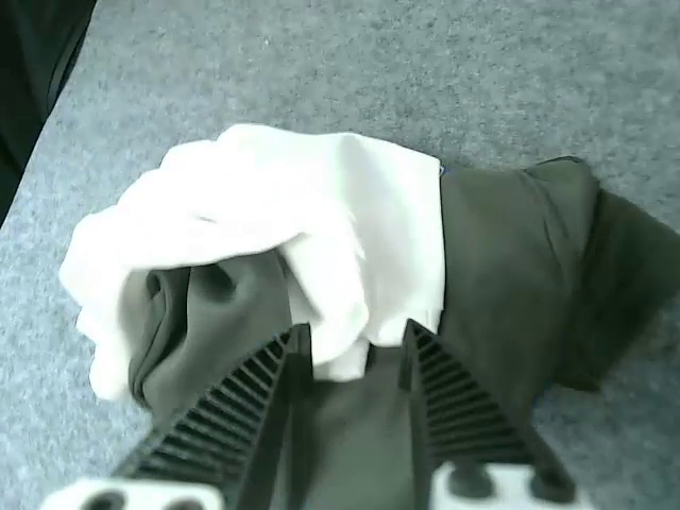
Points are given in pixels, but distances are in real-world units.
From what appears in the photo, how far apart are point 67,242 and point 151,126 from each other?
10.7 centimetres

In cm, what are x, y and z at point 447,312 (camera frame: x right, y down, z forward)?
(4.5, 2.3, 19.6)

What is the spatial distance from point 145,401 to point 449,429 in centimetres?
15.1

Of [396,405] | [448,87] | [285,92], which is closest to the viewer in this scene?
[396,405]

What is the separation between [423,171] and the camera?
22.4 centimetres

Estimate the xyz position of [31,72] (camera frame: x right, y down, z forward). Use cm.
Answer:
(-27.5, -16.4, 42.9)

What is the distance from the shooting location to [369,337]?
192mm

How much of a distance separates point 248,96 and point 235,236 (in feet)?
0.626

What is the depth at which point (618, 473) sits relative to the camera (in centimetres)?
20.5

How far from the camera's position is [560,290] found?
0.611 ft

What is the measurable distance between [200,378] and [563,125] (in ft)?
0.736

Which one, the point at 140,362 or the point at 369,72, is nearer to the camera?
the point at 140,362

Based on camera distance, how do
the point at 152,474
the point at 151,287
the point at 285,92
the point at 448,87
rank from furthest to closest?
the point at 285,92 > the point at 448,87 > the point at 151,287 > the point at 152,474

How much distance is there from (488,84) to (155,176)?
196 mm

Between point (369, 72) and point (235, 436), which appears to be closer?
point (235, 436)

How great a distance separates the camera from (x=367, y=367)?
0.646ft

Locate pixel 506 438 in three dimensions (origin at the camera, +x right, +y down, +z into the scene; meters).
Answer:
(0.030, 0.033, 0.087)

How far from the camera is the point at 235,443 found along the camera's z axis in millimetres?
88

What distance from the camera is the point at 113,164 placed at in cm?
37.1

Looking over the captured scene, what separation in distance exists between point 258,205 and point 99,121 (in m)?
0.273

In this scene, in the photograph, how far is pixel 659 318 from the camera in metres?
0.217

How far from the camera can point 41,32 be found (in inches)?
16.98

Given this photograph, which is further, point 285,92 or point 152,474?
point 285,92
